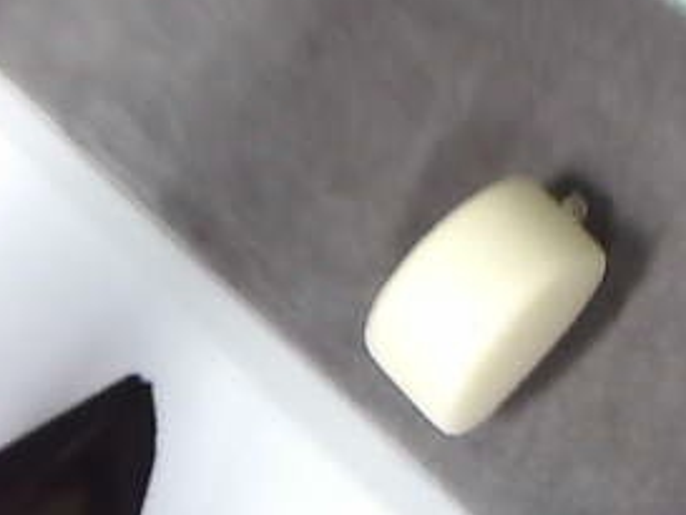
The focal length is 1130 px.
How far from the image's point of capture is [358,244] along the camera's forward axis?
13.43 inches

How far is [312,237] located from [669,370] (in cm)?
11.8

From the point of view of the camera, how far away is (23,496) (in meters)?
0.103

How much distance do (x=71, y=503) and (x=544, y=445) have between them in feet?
0.687

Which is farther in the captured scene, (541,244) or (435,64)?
(435,64)

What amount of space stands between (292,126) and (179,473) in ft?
0.365

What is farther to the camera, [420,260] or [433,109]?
[433,109]

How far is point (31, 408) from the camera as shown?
40.3 centimetres

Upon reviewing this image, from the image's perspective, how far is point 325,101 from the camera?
353mm

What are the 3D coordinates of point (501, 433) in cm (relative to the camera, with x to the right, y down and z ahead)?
(4.3, 4.8, 31.0)

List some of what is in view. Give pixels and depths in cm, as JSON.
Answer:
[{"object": "smooth cream-white oblong bun", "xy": [486, 302], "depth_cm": 27.5}]

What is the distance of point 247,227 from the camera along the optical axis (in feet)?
1.193

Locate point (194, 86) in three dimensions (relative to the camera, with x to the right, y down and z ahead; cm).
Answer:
(-4.9, -5.7, 38.1)

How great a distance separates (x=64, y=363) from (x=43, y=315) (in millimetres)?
19

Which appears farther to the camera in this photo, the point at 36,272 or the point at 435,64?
the point at 36,272

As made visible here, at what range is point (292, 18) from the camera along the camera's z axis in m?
0.363

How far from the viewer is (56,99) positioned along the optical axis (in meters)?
0.414

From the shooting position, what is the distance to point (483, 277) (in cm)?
27.7
